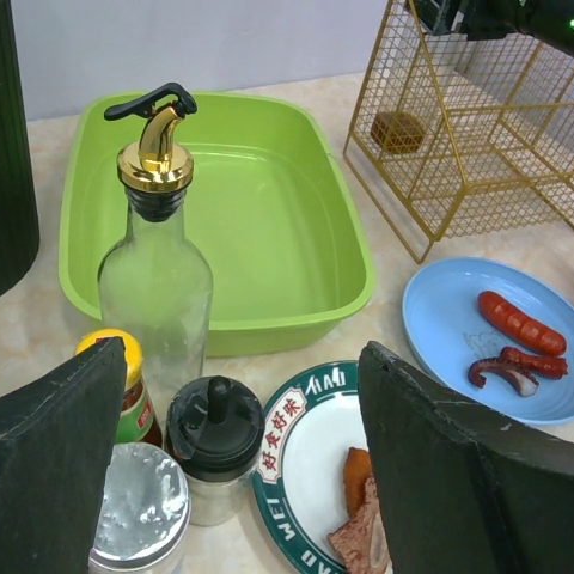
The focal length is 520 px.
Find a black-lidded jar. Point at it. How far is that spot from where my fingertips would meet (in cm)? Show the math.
Where the fingertips would meet: at (236, 354), depth ≈ 14.9 cm
Black-lidded jar: at (215, 415), depth ≈ 31.0 cm
Forward = object depth - fingertip depth = 31.0 - 14.9 = 16.1 cm
Right of the fingertips ≈ -1.3 cm
Down from the fingertips ≈ 5.8 cm
Straight-line distance = sqrt(forward^2 + right^2 + down^2) = sqrt(16.1^2 + (-1.3)^2 + 5.8^2) = 17.2 cm
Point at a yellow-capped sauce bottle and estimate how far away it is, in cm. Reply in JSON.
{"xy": [138, 429], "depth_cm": 27.8}
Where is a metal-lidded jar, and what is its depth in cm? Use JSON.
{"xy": [145, 501], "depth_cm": 24.5}
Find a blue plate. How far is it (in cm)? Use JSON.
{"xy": [451, 337], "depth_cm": 52.0}
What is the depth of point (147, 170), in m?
0.233
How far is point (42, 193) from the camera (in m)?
0.602
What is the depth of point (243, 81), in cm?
81.1
